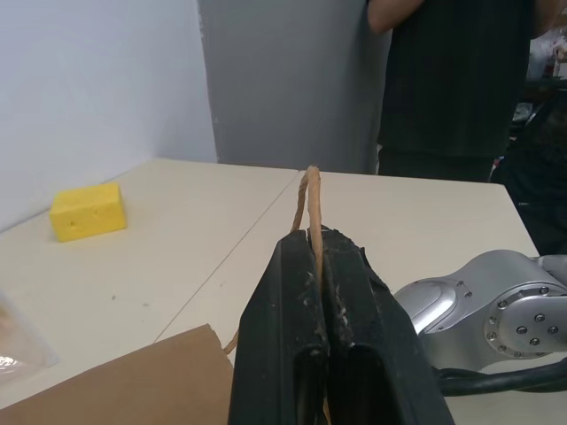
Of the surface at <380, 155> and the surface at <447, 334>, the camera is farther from the surface at <380, 155>.
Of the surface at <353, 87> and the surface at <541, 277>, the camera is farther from the surface at <353, 87>.
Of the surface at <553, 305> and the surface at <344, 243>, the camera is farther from the surface at <553, 305>.
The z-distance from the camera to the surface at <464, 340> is 8.4 inches.
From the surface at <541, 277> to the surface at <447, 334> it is 2.5 inches.
